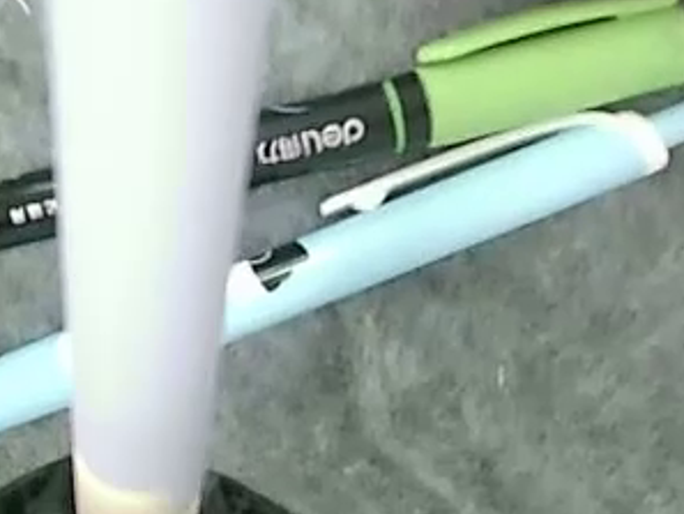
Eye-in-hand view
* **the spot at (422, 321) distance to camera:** 0.170 m.
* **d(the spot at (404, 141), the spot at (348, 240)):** 0.017 m.
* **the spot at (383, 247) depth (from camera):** 0.161 m.
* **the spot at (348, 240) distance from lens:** 0.161 m.
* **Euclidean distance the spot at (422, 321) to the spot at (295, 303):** 0.022 m.
